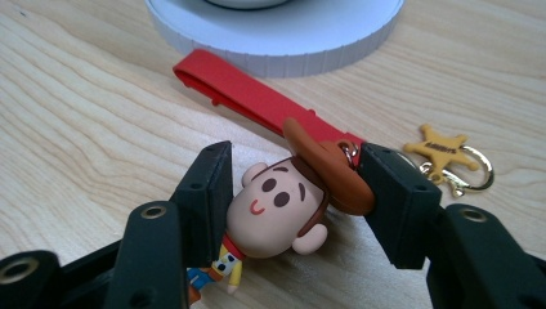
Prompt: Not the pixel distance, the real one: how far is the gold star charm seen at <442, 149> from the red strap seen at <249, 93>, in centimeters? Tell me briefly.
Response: ~9.2 cm

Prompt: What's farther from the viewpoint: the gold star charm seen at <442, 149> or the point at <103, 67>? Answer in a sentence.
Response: The point at <103, 67> is more distant.

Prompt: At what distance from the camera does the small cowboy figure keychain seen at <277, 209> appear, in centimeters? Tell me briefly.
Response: Estimated at 7.3 cm.

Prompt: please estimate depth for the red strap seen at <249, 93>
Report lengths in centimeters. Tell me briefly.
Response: Somewhere near 13.3 cm.

